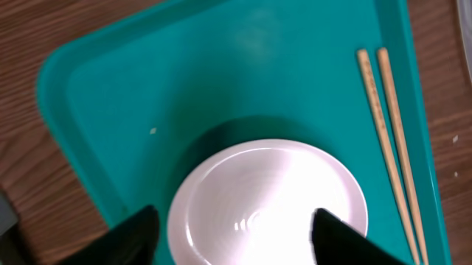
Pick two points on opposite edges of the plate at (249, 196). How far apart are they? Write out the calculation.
Real size ≈ 17.7 cm
Edges: (172, 202), (365, 202)
Size in the image = 365 - 172 = 193 px
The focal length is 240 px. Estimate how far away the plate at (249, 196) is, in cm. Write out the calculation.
Depth = focal length · real size / size in the image = 240 · 17.7 / 193 = 22.0 cm
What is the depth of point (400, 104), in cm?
21.2
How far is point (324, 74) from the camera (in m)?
0.207
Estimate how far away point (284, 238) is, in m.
0.249
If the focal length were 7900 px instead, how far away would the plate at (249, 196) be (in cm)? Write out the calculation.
Depth = focal length · real size / size in the image = 7900 · 17.7 / 193 = 724.5 cm
